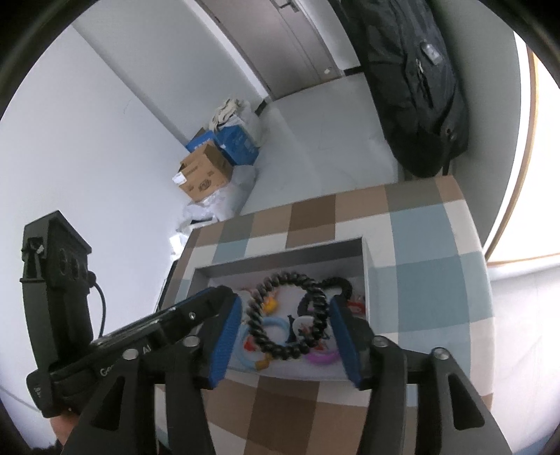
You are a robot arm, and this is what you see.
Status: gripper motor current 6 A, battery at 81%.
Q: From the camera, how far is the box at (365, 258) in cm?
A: about 13.3 centimeters
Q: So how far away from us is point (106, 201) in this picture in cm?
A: about 75.0 centimeters
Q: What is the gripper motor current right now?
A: The gripper motor current is 6 A.
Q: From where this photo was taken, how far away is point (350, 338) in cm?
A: about 7.9 centimeters
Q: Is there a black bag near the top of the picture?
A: Yes, a black bag is at the upper right.
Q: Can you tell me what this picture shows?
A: A black gripper is held over an open light-coloured bin of small items on a striped surface, with a cardboard box, some plastic bags and a black bag in the background.
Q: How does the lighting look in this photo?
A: The scene is lit fairly evenly, with bright white walls and a shiny pale floor.
